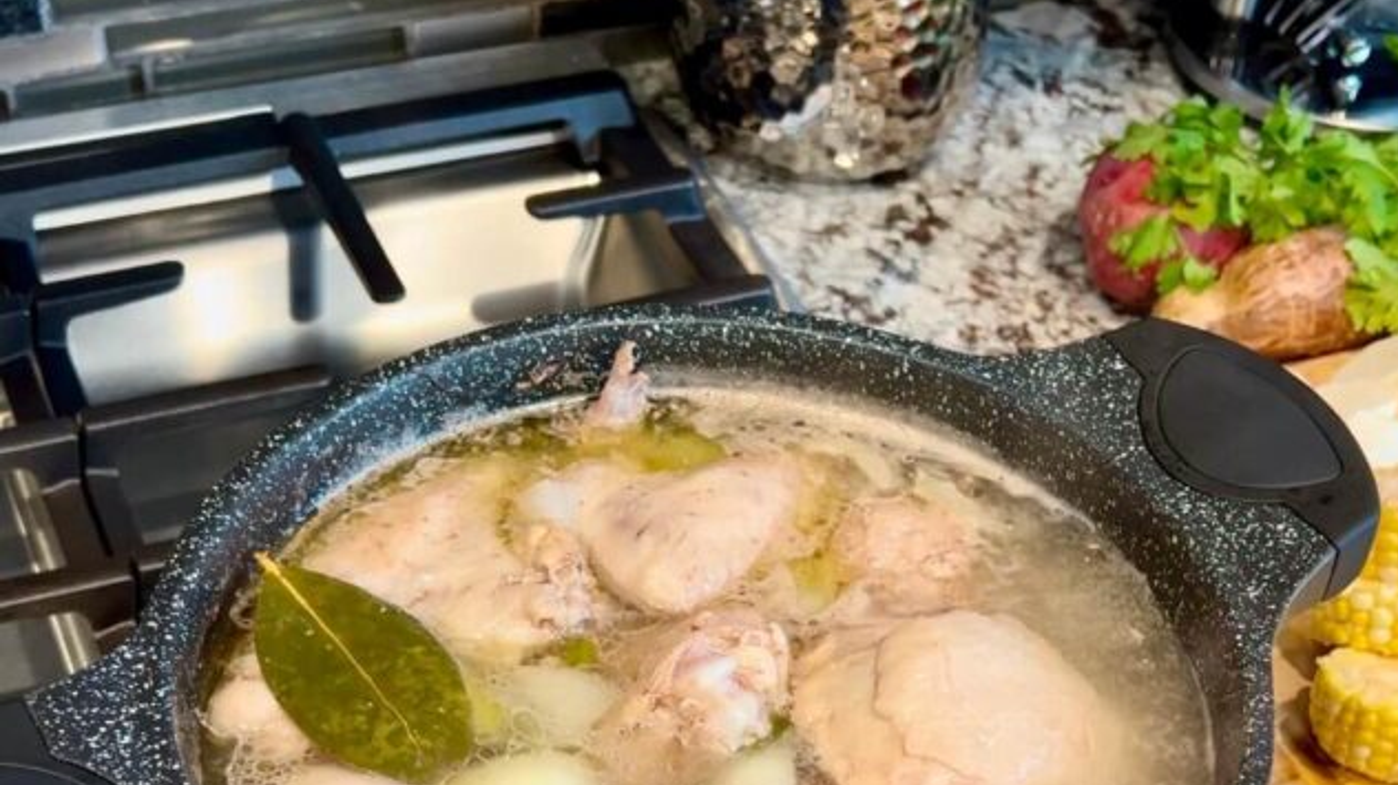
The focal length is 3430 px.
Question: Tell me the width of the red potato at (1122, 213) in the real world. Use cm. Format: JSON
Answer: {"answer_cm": 5.7}

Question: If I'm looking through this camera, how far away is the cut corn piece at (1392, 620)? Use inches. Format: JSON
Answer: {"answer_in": 42.3}

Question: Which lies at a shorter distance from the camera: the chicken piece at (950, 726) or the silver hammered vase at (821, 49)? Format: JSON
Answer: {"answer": "chicken piece"}

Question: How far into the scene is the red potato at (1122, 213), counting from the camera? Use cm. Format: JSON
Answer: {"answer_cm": 122.3}

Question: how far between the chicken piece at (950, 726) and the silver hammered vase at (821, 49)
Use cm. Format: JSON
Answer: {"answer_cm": 36.0}

